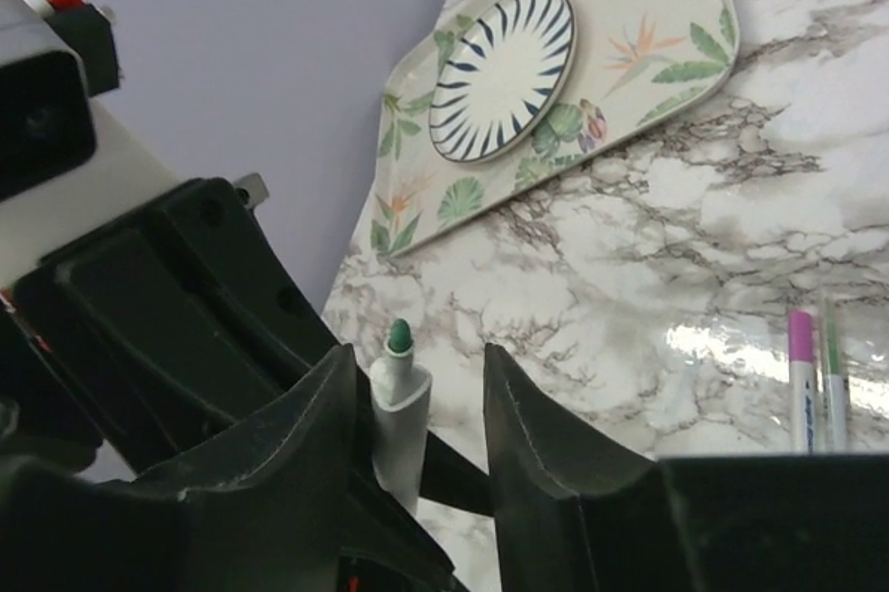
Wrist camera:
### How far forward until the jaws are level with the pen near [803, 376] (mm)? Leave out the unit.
90

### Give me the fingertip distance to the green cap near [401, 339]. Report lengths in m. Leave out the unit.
0.041

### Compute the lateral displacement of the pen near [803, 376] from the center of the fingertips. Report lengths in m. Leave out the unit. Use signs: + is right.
0.212

